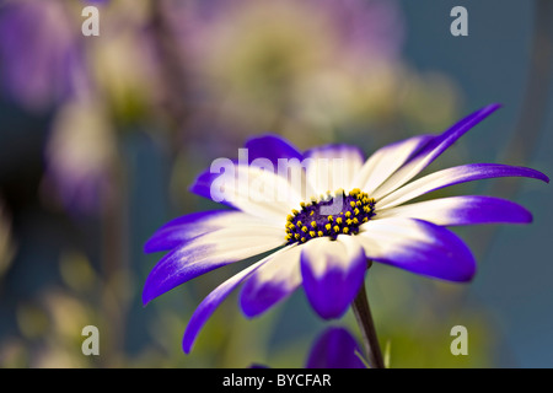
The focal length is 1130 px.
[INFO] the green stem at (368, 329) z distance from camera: 13.1 centimeters.
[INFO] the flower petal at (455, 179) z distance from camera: 13.5 centimeters.
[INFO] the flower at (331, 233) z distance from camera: 14.0 centimeters.
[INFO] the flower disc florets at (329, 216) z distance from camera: 14.4 centimeters.
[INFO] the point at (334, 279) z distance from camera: 12.2 centimeters.
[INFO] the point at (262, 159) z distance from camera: 15.9 centimeters.
